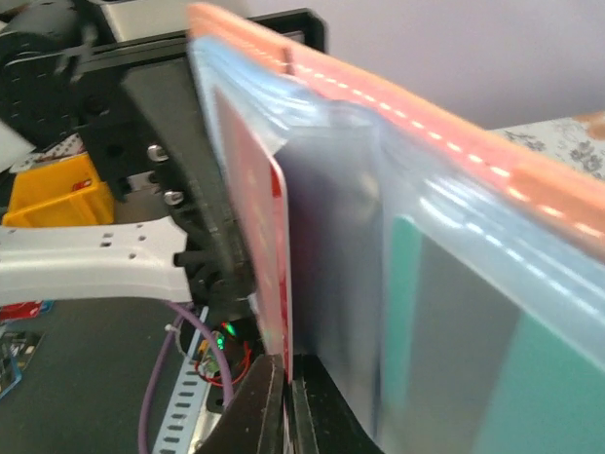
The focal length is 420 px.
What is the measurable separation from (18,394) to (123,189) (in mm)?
477

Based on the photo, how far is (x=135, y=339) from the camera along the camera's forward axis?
0.494m

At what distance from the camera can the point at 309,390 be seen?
73mm

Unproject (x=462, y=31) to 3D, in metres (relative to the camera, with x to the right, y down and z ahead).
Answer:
(0.181, -0.222, 0.481)

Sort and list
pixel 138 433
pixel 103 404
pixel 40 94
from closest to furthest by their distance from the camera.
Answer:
1. pixel 40 94
2. pixel 138 433
3. pixel 103 404

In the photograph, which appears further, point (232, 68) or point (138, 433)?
point (138, 433)

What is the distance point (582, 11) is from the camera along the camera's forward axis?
447 mm

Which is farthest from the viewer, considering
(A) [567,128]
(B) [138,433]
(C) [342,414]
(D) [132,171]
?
(A) [567,128]

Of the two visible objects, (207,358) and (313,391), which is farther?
(207,358)

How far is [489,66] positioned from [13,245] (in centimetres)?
53.6

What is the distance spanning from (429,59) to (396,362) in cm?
50.0

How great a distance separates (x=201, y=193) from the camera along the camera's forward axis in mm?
114

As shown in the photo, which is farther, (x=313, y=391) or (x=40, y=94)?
(x=40, y=94)

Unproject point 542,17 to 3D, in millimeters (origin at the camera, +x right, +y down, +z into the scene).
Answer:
(257, -226, 457)

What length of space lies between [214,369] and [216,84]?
1.220ft

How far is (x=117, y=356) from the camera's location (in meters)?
0.487

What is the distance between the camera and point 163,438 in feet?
1.309

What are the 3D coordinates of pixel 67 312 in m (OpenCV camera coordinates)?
(-0.329, 0.119, 0.569)

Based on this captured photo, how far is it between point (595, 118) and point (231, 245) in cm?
52.9

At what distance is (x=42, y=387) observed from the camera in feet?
1.624

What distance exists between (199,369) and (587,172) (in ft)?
1.449

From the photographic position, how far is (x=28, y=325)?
1.890 feet

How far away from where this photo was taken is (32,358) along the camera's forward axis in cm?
53.3
